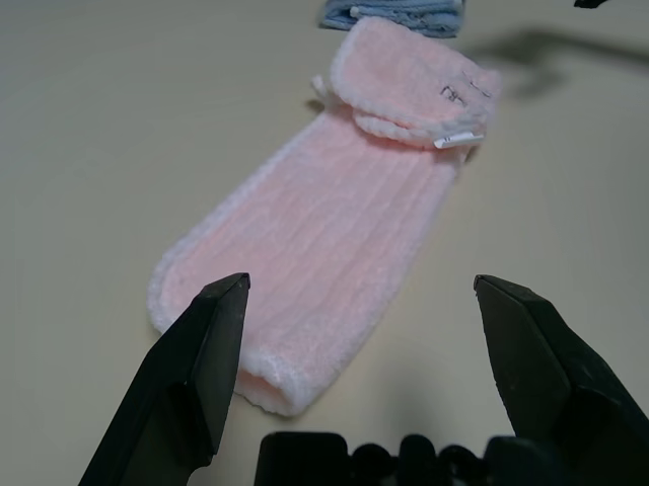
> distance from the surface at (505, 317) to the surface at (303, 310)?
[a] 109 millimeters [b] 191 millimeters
a
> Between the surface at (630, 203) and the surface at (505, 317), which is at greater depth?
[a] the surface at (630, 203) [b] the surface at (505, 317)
a
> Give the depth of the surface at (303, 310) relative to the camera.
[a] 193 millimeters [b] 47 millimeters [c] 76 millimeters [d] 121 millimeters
a
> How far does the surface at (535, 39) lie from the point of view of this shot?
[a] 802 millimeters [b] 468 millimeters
b
